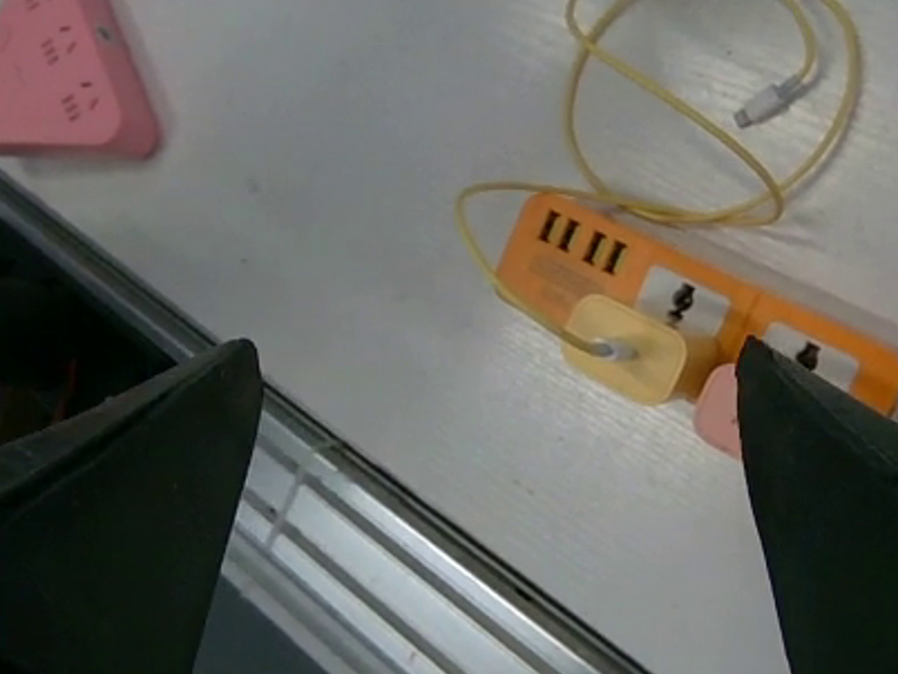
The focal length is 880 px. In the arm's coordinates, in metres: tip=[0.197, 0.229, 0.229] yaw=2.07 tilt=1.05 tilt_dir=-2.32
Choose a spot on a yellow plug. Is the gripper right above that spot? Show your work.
Yellow plug: pixel (657, 364)
Where the gripper would land: (790, 349)
Gap right in the picture ≈ -0.025 m
Gap up in the picture ≈ -0.004 m
Picture right, in the arm's axes = (cos(yaw), sin(yaw)) = (cos(2.07), sin(2.07)) = (-0.479, 0.878)
Picture up, in the arm's axes = (-sin(yaw), cos(yaw)) = (-0.878, -0.479)
Move = gap right × picture right + gap up × picture up = -0.025 × (-0.479, 0.878) + (-0.004) × (-0.878, -0.479) = (0.015, -0.020) m
New position = tip + move = (0.197, 0.229) + (0.015, -0.020) = (0.212, 0.209) m
Distance to move = √(0.015² + (-0.020)²) = 0.025 m
Lined up (within 0.02 m)? 0.025 ≥ 0.02, so no
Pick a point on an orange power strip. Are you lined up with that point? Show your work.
Orange power strip: pixel (568, 253)
Where the gripper would land: (790, 349)
Gap right in the picture ≈ -0.078 m
Gap up in the picture ≈ 0.038 m
Picture right, in the arm's axes = (cos(yaw), sin(yaw)) = (cos(2.07), sin(2.07)) = (-0.479, 0.878)
Picture up, in the arm's axes = (-sin(yaw), cos(yaw)) = (-0.878, -0.479)
Move = gap right × picture right + gap up × picture up = -0.078 × (-0.479, 0.878) + 0.038 × (-0.878, -0.479) = (0.004, -0.087) m
New position = tip + move = (0.197, 0.229) + (0.004, -0.087) = (0.201, 0.142) m
Distance to move = √(0.004² + (-0.087)²) = 0.087 m
Lined up (within 0.02 m)? 0.087 ≥ 0.02, so no
